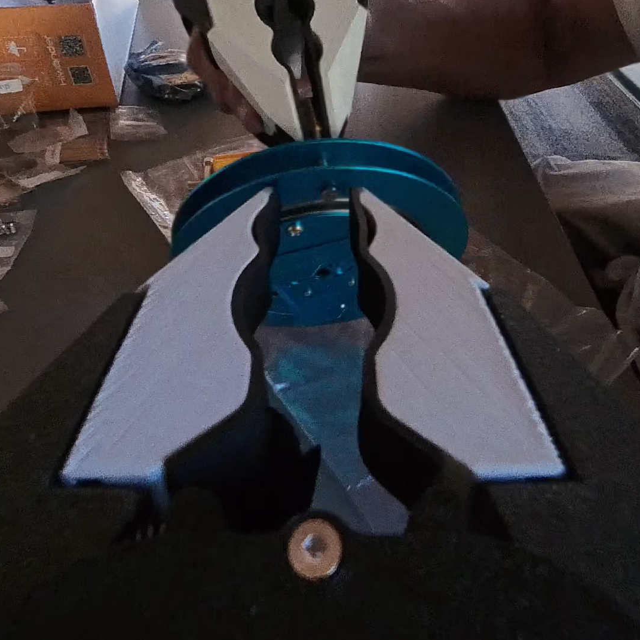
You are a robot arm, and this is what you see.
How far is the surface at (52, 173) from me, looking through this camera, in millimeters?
336 mm or so.
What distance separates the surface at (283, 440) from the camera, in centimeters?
Maybe 23 cm.
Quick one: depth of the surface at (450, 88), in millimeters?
408 mm.
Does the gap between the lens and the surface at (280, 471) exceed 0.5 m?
No
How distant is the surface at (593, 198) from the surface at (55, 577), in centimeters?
Somewhere around 55 cm.
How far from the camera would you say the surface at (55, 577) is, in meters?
Roughly 0.05 m from the viewpoint.
